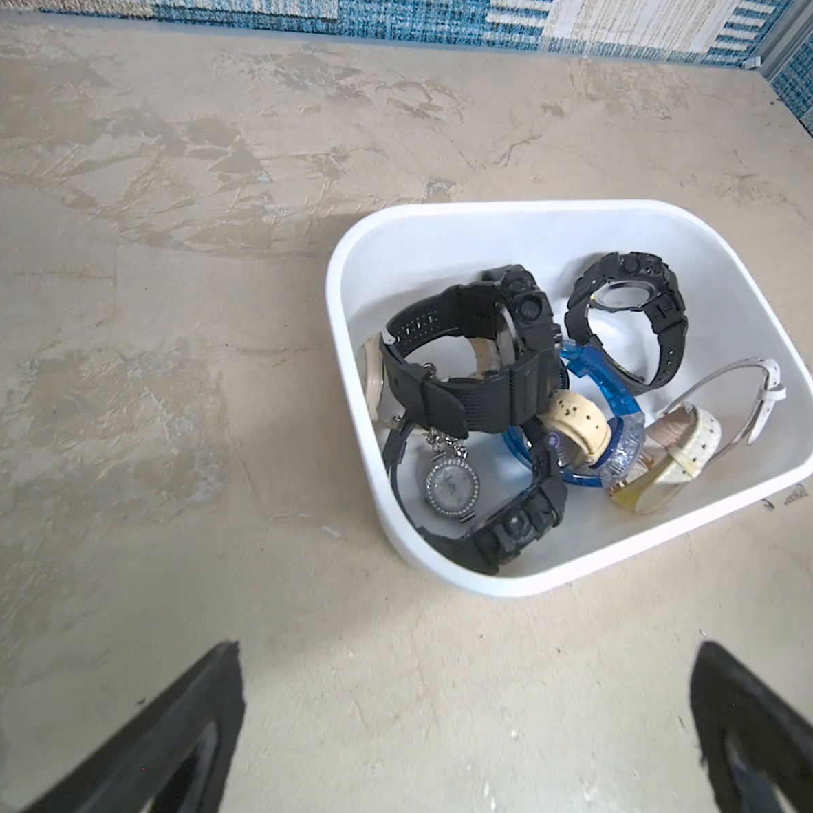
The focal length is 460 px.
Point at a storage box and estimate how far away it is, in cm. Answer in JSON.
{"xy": [420, 247], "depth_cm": 22.9}
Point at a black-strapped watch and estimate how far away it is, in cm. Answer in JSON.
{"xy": [631, 282], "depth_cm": 27.1}
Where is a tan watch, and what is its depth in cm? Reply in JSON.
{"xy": [571, 417], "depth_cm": 19.9}
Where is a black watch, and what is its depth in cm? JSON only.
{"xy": [530, 514], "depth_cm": 17.9}
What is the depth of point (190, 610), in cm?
17.9
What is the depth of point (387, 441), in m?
0.192
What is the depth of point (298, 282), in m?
0.255
